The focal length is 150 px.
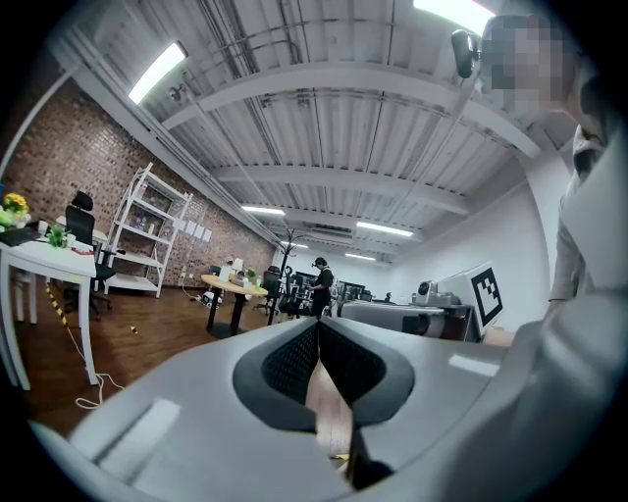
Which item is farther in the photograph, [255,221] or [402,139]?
[255,221]

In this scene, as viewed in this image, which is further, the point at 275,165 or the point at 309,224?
the point at 309,224

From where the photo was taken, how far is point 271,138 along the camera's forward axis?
2.037 metres

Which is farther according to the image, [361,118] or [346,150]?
[346,150]

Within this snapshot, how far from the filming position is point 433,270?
10.032ft

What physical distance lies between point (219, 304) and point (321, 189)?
351.1 cm

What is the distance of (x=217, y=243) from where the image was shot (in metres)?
3.875

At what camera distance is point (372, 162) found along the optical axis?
2108 mm

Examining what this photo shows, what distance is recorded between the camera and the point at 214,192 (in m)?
3.331

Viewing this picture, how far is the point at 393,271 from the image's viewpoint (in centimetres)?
502.2

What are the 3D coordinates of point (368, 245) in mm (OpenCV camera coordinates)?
(1872, -43, 5070)

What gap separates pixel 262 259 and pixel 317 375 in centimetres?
495.5

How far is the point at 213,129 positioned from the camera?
1.472 meters

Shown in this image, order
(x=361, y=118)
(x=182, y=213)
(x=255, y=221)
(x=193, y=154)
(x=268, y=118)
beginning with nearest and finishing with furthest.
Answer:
(x=361, y=118) < (x=268, y=118) < (x=182, y=213) < (x=193, y=154) < (x=255, y=221)

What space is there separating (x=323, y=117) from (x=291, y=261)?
475.5 cm

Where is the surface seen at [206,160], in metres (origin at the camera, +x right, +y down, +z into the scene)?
(-2.515, -2.003, 2.675)

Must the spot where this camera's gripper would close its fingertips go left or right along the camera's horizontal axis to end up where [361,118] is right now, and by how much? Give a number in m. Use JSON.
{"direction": "right", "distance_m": 0.561}

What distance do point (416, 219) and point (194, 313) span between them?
5133mm

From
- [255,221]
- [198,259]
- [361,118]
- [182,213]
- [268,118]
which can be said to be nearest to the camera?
[361,118]

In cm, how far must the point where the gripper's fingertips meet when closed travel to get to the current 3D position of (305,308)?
267.4

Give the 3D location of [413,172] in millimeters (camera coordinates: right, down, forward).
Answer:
(1562, -1195, 1963)

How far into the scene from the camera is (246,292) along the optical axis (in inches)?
67.29

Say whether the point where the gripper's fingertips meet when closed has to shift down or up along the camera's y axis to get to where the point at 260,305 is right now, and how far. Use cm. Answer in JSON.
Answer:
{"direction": "down", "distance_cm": 151.0}

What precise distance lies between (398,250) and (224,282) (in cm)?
524.4

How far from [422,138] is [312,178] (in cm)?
178.3

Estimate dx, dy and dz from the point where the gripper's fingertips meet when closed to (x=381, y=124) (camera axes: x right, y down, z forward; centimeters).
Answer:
(81.3, -159.4, 133.7)

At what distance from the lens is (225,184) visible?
3.637 metres
